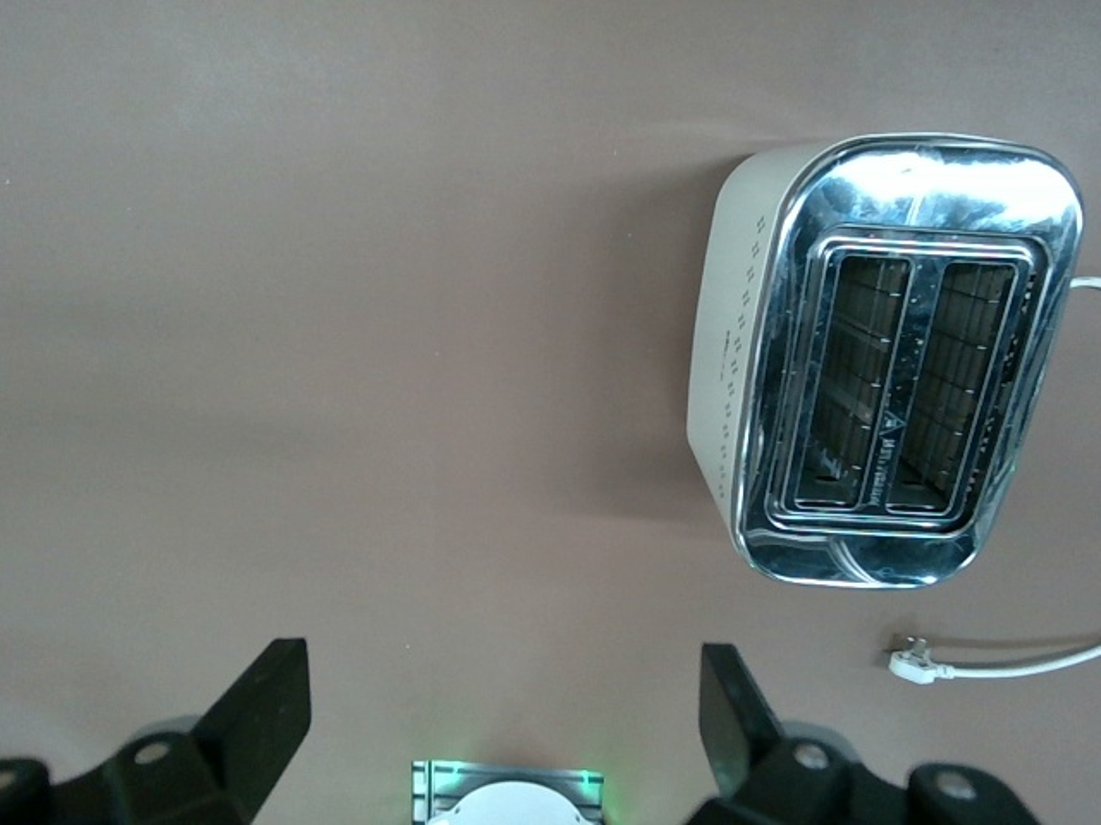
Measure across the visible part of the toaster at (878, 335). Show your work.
Physical size ≈ 24.2 cm
Edge pixels: (839, 585), (910, 135)
Size in pixels = √((910 − 839)² + (585 − 135)²) = 456 px
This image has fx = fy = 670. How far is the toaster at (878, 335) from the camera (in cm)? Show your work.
Distance = focal length × physical size ÷ size in pixels = 670 × 24.2 ÷ 456 = 35.6 cm
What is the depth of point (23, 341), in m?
0.529
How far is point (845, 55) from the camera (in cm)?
45.3
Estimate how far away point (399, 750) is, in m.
0.668
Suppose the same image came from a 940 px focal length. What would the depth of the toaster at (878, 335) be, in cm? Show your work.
Distance = focal length × physical size ÷ size in pixels = 940 × 24.2 ÷ 456 = 49.9 cm
